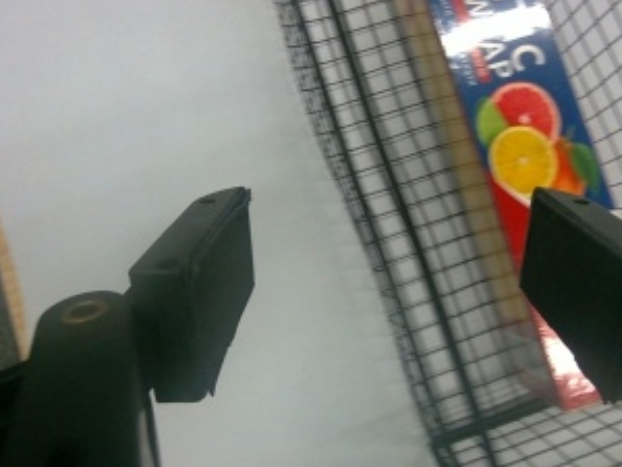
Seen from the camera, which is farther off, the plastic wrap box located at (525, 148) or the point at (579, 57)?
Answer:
The point at (579, 57).
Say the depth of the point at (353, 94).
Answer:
0.249 metres.
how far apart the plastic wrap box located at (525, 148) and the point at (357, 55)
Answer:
0.113 metres.
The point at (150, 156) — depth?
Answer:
0.256 metres.
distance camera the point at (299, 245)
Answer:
0.246 metres.
